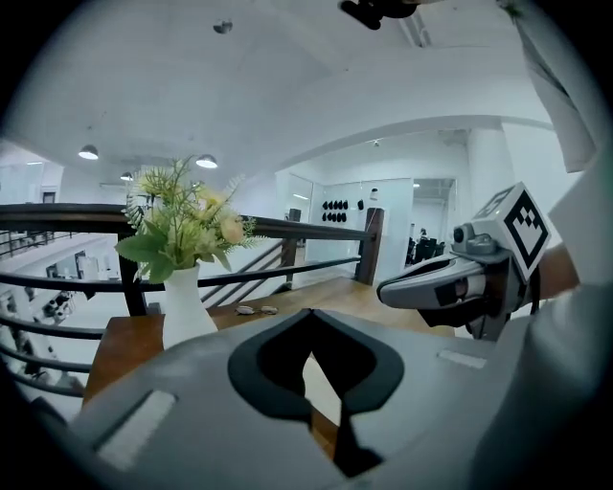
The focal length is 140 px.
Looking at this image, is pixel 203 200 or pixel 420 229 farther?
pixel 420 229

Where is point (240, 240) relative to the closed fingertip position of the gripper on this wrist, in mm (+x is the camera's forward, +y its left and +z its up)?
(90, 108, 55)

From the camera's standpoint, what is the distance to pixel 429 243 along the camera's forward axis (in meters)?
3.187

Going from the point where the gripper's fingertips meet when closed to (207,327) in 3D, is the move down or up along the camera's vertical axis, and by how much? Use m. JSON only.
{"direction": "down", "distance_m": 0.081}

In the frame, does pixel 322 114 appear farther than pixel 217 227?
Yes

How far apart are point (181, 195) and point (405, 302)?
26.7 cm

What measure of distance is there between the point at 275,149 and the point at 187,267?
3027 millimetres

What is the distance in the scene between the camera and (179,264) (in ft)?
0.455

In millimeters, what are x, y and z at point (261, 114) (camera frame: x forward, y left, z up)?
(2379, 995, 2709)

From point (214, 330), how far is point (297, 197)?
386.9 centimetres

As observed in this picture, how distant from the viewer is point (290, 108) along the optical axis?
217.9 centimetres

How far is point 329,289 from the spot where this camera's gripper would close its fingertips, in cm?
55.3

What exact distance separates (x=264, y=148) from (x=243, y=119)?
861 millimetres

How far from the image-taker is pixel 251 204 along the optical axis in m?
3.853

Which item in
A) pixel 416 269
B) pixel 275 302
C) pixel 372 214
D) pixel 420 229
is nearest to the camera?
pixel 416 269

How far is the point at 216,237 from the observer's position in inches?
6.65

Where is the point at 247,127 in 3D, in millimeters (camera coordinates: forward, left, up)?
(2725, 1448, 2704)

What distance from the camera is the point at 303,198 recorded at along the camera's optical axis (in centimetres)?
394.8

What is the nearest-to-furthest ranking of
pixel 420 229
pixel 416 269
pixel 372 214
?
pixel 416 269
pixel 372 214
pixel 420 229

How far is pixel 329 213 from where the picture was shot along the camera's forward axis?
4.153 meters

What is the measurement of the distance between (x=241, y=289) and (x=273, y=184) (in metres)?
2.406

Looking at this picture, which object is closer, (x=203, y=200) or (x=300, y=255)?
(x=203, y=200)

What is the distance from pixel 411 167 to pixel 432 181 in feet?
1.879

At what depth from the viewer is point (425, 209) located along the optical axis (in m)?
3.487

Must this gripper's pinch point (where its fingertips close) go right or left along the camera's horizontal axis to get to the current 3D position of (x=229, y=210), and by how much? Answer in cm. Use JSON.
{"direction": "left", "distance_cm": 12.5}

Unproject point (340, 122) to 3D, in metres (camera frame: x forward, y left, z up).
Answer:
(1.489, -0.396, 1.501)

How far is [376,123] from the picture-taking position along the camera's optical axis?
1179 mm
